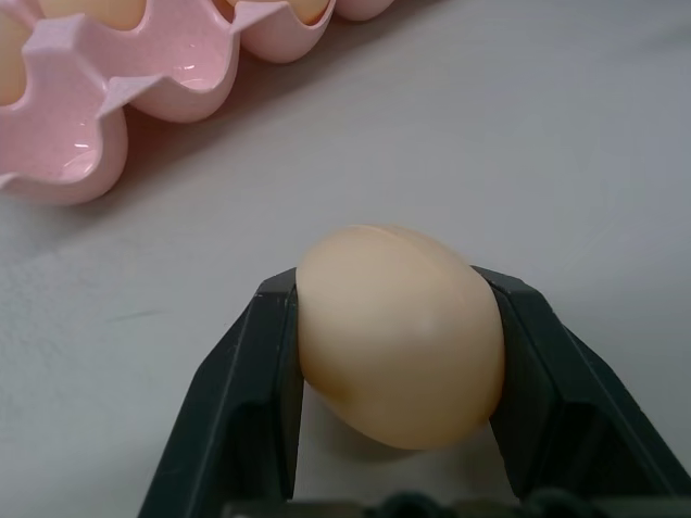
Query: Tell me which of the point at (x=403, y=278) and the point at (x=271, y=39) is more distant from the lens.
A: the point at (x=271, y=39)
B: the point at (x=403, y=278)
Result: A
Query: Does the point at (x=53, y=201) or the tan loose egg at (x=401, y=335) sit farther from the camera?
A: the point at (x=53, y=201)
B: the tan loose egg at (x=401, y=335)
Result: A
Query: Is the point at (x=599, y=364) nearer the camera than the point at (x=62, y=203), or is it the reverse?
A: the point at (x=599, y=364)
B: the point at (x=62, y=203)
Result: A
Query: Judge whether the point at (x=398, y=408) lies more than 5 cm away from the camera.
A: No
B: Yes
Result: B
Query: Depth of the point at (x=380, y=268) from the viewer?
A: 3 cm
B: 7 cm
Result: B
